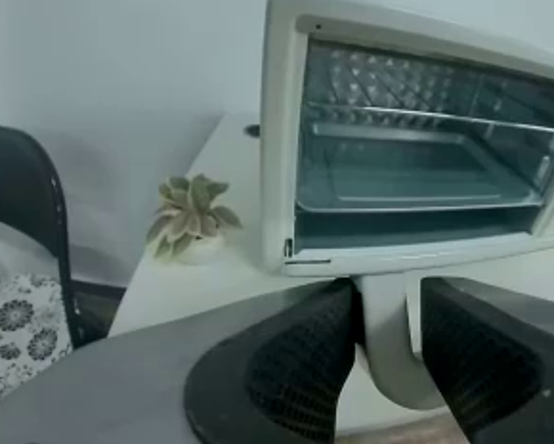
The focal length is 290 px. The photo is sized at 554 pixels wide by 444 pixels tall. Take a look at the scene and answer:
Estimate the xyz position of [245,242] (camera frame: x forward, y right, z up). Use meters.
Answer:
(0.365, -0.037, -0.024)

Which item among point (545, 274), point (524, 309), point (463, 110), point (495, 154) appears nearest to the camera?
point (524, 309)

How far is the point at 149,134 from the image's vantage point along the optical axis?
71.0 cm

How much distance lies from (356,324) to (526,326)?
65mm

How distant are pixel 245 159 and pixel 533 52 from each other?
1.463 ft

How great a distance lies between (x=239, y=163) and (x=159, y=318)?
0.927 ft

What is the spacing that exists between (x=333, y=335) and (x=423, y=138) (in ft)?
1.342

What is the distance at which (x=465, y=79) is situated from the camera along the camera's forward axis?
0.354 m

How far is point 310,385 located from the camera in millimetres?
98

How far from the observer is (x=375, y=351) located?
0.109 m

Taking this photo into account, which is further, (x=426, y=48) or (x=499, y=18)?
(x=499, y=18)

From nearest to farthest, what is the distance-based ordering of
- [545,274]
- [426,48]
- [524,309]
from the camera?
[524,309] → [426,48] → [545,274]

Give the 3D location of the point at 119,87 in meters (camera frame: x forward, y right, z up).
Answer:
(0.637, -0.388, 0.285)

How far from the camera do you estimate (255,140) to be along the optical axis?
1.836 ft

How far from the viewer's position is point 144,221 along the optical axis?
89.4 cm

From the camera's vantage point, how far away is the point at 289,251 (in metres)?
0.295

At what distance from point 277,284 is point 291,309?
223mm

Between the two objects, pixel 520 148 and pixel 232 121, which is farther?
pixel 232 121

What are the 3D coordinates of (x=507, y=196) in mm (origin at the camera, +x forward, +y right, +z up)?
(281, 277, 16)

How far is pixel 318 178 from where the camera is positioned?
1.047 ft

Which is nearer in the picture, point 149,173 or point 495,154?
point 495,154

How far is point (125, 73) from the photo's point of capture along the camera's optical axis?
24.22 inches

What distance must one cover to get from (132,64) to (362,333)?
71.8 cm
